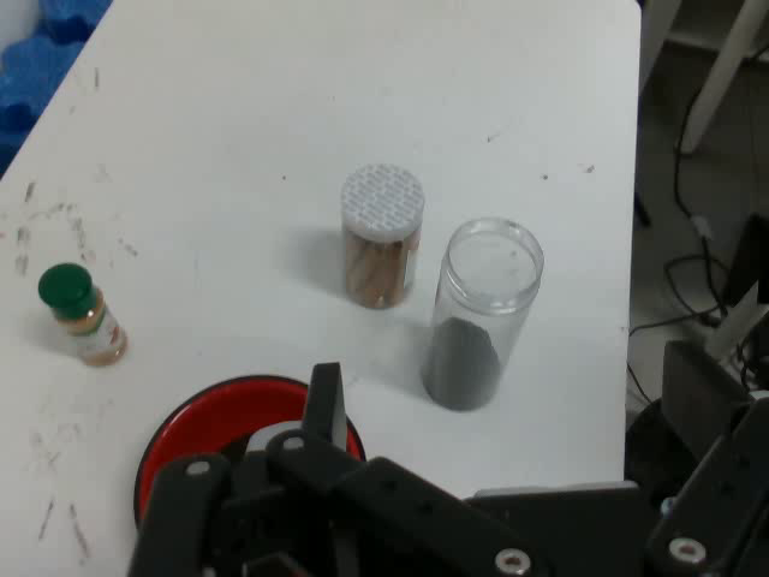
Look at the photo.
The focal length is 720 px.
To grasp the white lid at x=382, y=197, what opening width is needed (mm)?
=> I'd say 61 mm.
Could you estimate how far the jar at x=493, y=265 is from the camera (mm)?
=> Looks like 459 mm.
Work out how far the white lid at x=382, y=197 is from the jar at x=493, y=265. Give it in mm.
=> I'd say 124 mm.
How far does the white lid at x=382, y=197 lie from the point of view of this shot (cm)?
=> About 54.7 cm.
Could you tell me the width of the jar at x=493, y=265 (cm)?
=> 5.9 cm
